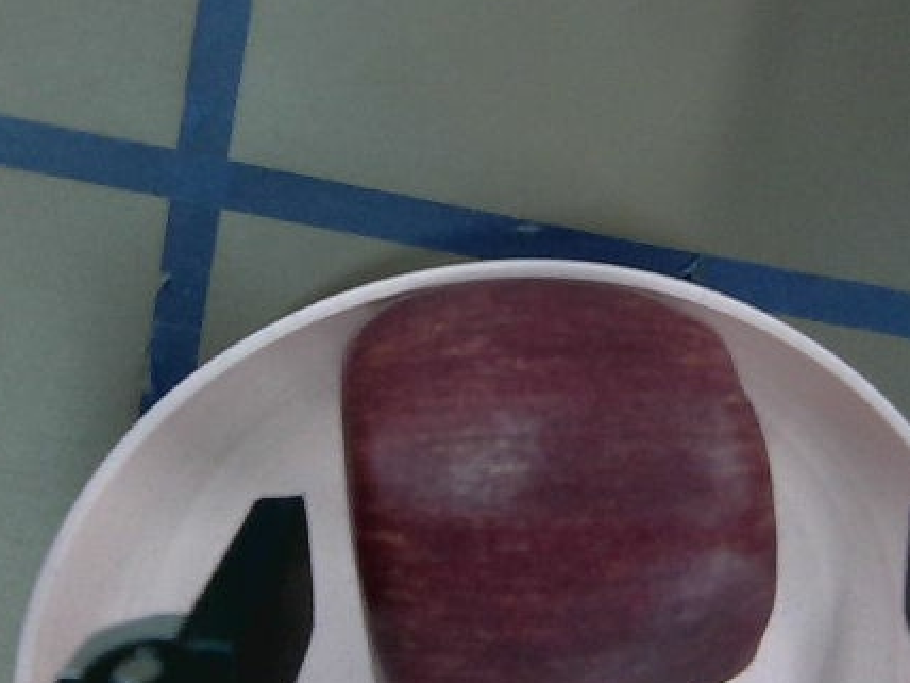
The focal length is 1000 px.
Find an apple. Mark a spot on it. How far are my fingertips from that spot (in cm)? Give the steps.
Where the fingertips would meet: at (605, 525), depth ≈ 15.9 cm
Apple: at (562, 479), depth ≈ 13.4 cm
Ahead = object depth - fingertip depth = 13.4 - 15.9 = -2.5 cm
Right of the fingertips ≈ -0.8 cm
Down from the fingertips ≈ -1.2 cm
Total distance = √(ahead² + right² + down²) = √((-2.5)² + (-0.8)² + (-1.2)²) = 2.9 cm
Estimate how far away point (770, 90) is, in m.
0.200
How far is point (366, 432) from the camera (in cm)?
14.1
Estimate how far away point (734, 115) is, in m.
0.200
